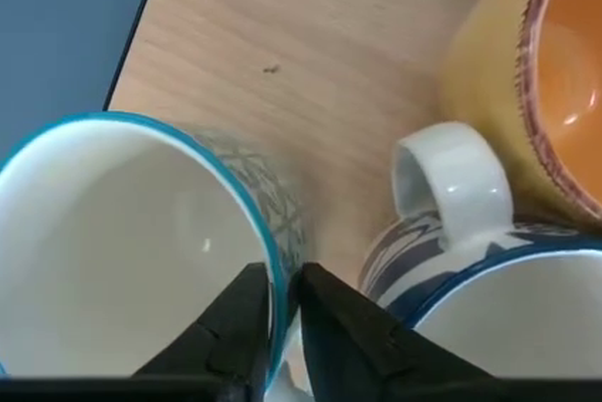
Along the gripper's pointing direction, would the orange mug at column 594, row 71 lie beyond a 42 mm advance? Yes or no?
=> yes
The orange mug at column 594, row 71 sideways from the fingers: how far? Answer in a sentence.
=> The lateral shift required before the jaws line up with the orange mug at column 594, row 71 is 130 mm to the right.
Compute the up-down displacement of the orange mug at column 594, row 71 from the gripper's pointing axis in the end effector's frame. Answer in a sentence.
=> In the tool frame, the orange mug at column 594, row 71's up/down displacement from the approach line is 42 mm up.
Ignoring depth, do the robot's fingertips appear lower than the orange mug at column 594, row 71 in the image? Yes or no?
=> Yes.
